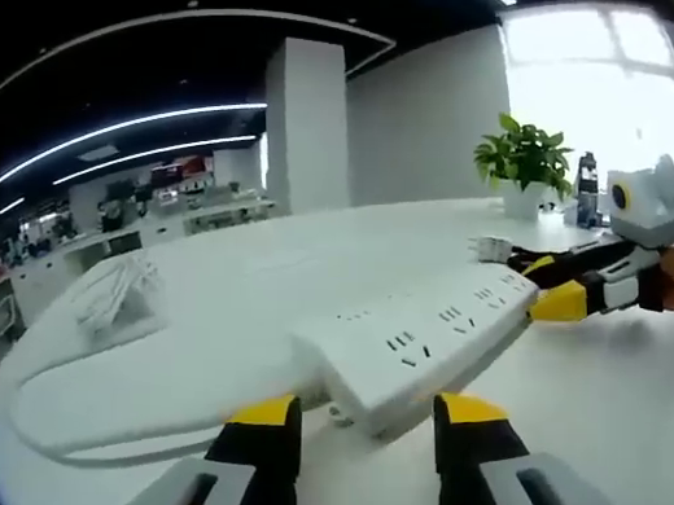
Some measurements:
Operator: What's the distance to the surface at column 402, row 183 from the camera position? Round it.
Robot: approx. 302cm
Operator: What's the distance to the surface at column 525, row 421 from the camera position? Round it.
Robot: approx. 9cm
Operator: What's the distance to the surface at column 373, row 341 from the camera position? Round it.
Robot: approx. 14cm
